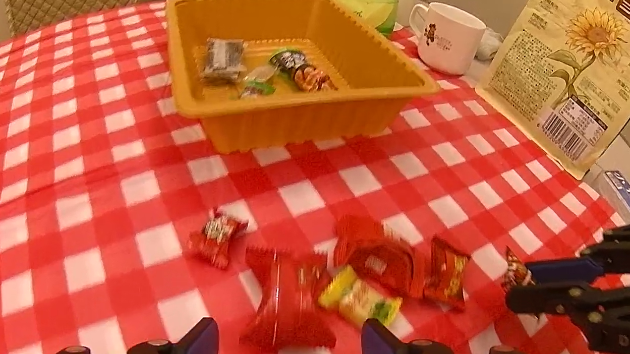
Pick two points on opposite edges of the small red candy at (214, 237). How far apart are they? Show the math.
Physical span ≈ 3.4 cm
Edges: (204, 260), (226, 213)
Apparent span = √((226 − 204)² + (260 − 213)²) = 52 px
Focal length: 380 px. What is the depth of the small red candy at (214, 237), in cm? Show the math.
Distance = focal length × physical span / apparent span = 380 × 3.4 / 52 = 24.8 cm
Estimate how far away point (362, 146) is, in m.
0.330
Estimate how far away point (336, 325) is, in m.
0.225
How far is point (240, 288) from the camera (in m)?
0.234
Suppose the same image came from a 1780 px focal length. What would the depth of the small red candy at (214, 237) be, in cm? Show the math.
Distance = focal length × physical span / apparent span = 1780 × 3.4 / 52 = 116.4 cm
